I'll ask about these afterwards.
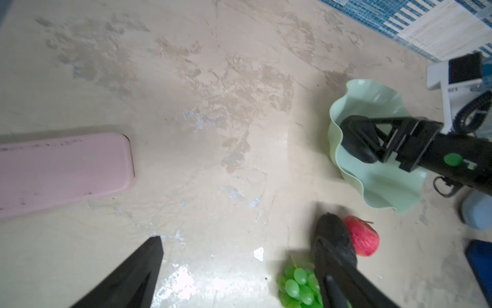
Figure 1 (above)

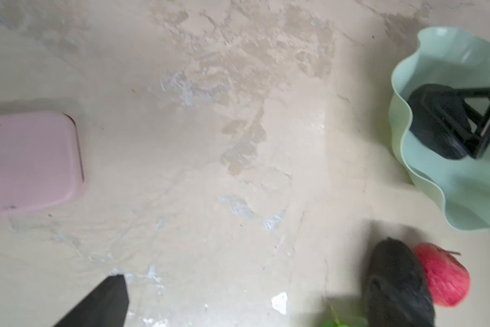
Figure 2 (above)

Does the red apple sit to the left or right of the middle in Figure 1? right
